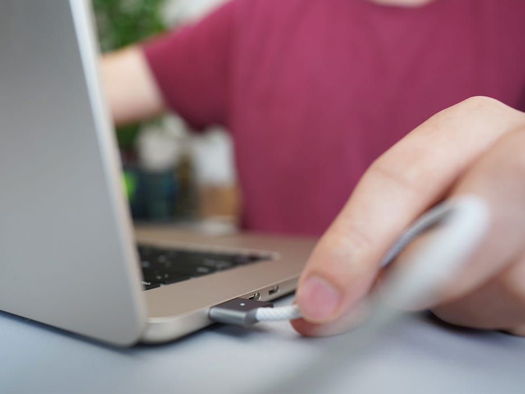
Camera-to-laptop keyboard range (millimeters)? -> About 417 millimetres from the camera.
